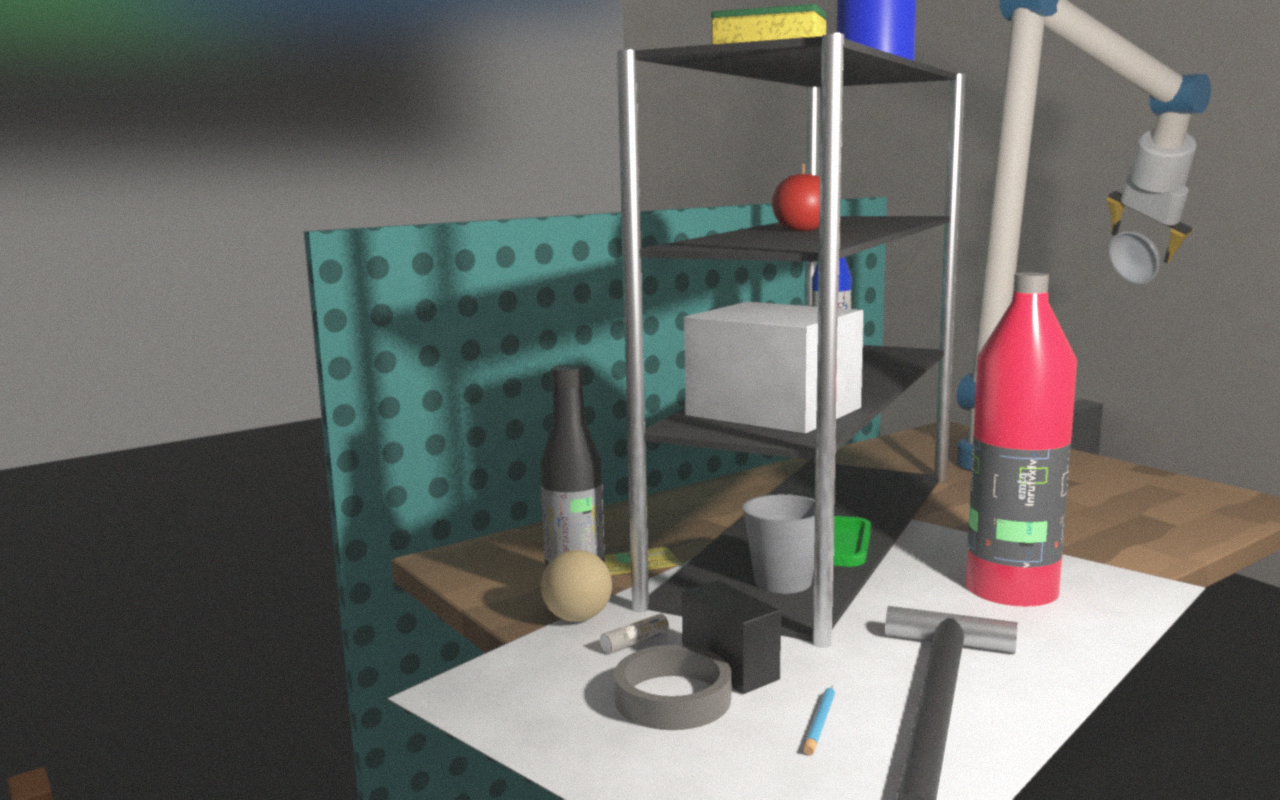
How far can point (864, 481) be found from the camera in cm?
135.3

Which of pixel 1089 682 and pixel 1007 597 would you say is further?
pixel 1007 597

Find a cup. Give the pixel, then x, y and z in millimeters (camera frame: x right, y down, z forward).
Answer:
[781,541], at (135, 135, 993)

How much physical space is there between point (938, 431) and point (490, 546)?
598mm

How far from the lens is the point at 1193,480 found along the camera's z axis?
4.421ft

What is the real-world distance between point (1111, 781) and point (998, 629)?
1500mm

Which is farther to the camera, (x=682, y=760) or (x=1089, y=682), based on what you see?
(x=1089, y=682)

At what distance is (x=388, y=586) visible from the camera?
1.310 m

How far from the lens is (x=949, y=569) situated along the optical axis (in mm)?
1078

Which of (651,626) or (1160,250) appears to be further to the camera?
(1160,250)

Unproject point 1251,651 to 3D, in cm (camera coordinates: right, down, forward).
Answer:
(155.5, 63.9, 263.6)

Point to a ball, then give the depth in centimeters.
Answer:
(576,585), 94.4 centimeters

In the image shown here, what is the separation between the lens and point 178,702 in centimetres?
251.4

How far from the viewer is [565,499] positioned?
0.994m

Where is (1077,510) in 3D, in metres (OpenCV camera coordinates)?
(0.526, 0.133, 1.247)

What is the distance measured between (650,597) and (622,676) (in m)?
0.192

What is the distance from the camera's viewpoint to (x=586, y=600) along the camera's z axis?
0.947m

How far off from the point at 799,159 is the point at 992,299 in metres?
3.363

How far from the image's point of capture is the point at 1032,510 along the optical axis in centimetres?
96.4
